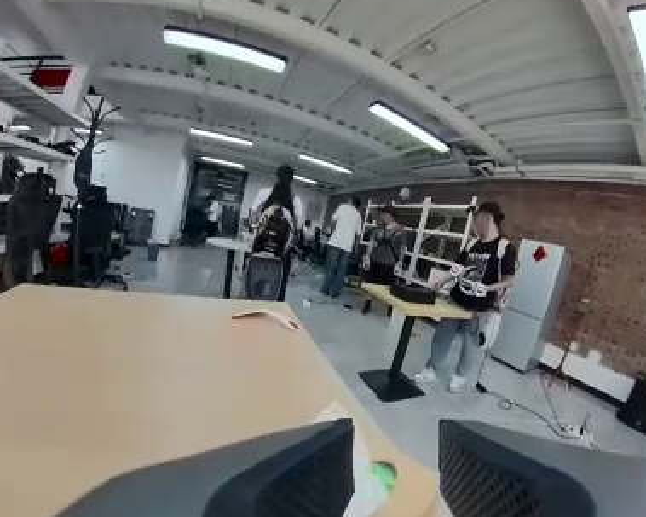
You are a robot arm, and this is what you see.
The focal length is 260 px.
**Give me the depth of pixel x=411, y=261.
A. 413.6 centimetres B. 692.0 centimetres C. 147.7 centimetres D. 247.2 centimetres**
A. 413.6 centimetres

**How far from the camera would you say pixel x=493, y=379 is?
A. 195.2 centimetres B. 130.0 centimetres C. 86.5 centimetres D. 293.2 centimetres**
A. 195.2 centimetres

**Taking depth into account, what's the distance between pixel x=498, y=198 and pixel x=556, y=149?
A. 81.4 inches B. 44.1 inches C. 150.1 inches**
B. 44.1 inches

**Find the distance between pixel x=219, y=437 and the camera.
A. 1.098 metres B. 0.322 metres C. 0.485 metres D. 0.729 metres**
B. 0.322 metres

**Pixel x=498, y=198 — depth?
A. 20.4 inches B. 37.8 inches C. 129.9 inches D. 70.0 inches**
C. 129.9 inches

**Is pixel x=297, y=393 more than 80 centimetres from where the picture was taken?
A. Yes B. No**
B. No

